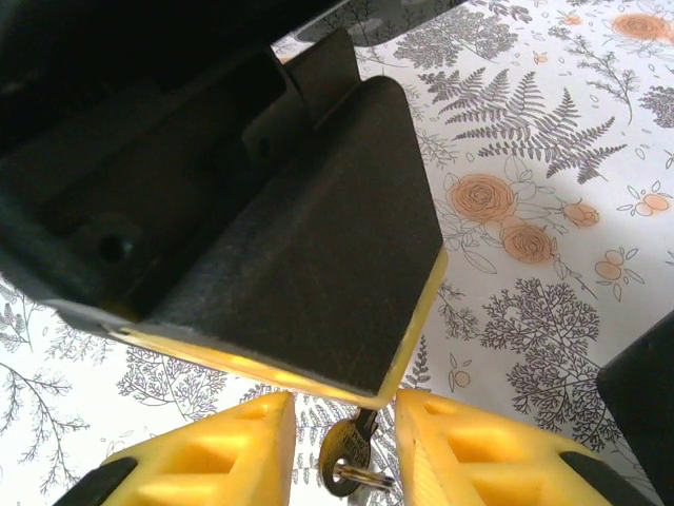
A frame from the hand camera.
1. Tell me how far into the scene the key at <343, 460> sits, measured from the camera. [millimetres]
91
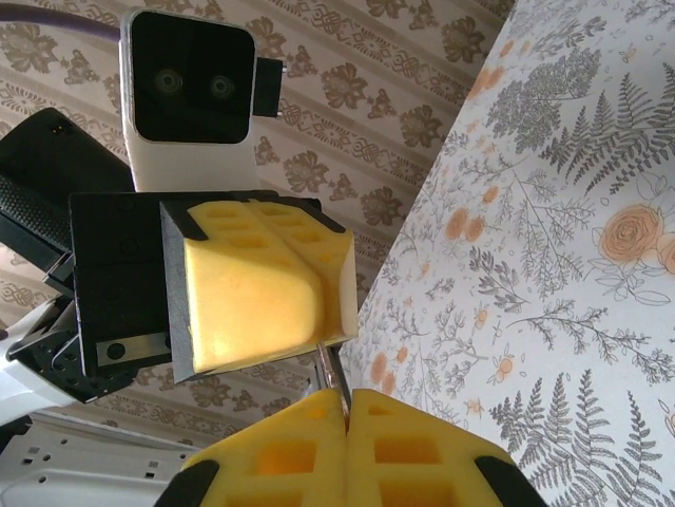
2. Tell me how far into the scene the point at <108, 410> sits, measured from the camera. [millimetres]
708
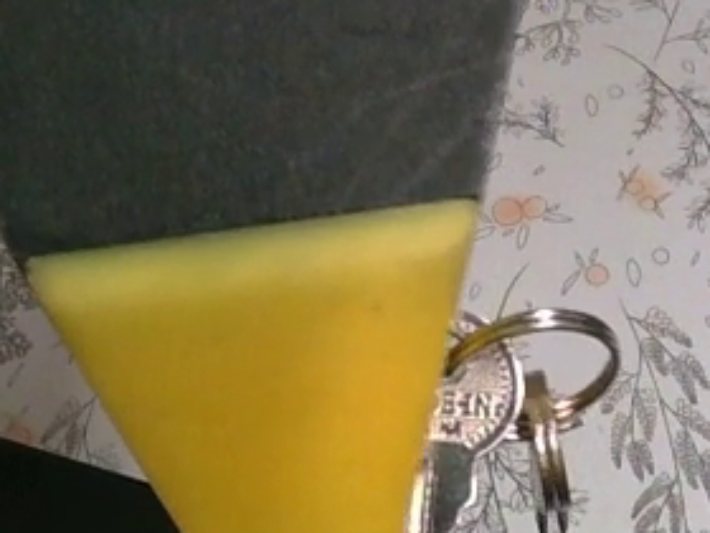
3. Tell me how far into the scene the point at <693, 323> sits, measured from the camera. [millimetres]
314
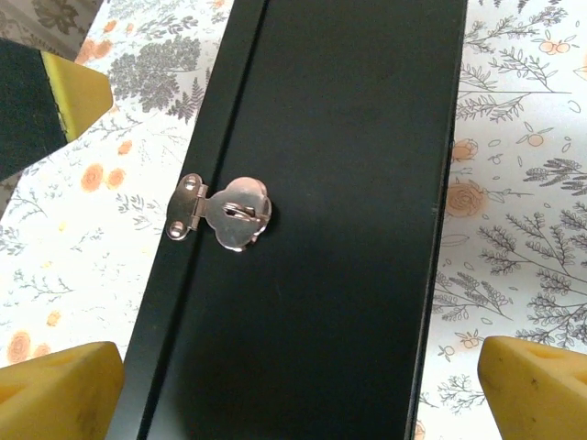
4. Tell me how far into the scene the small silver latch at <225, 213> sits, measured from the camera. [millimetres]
110
